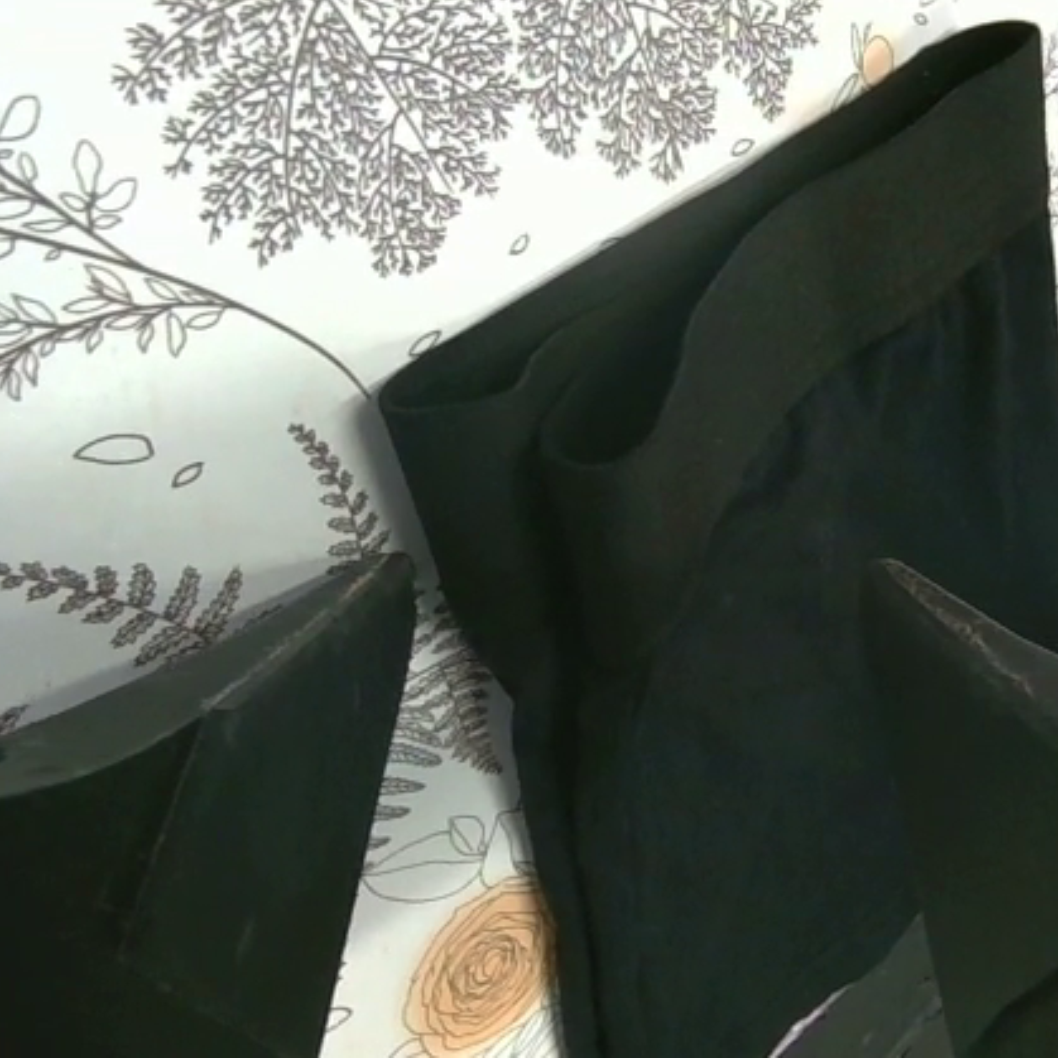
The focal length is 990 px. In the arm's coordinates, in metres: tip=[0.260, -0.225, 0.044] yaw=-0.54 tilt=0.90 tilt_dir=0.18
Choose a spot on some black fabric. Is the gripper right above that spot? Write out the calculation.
Black fabric: pixel (794, 387)
Where the gripper would land: (602, 566)
Offset right in the image ≈ 0.051 m
Offset up in the image ≈ 0.019 m
Image right, in the arm's axes = (cos(yaw), sin(yaw)) = (cos(-0.54), sin(-0.54)) = (0.858, -0.514)
Image up, in the arm's axes = (-sin(yaw), cos(yaw)) = (0.514, 0.858)
Move = offset right × image right + offset up × image up = 0.051 × (0.858, -0.514) + 0.019 × (0.514, 0.858) = (0.054, -0.010) m
Target = tip + move = (0.260, -0.225) + (0.054, -0.010) = (0.314, -0.235) m
Length of the move = √(0.054² + (-0.010)²) = 0.055 m
Lined up (within 0.02 m)? 0.055 ≥ 0.02, so no
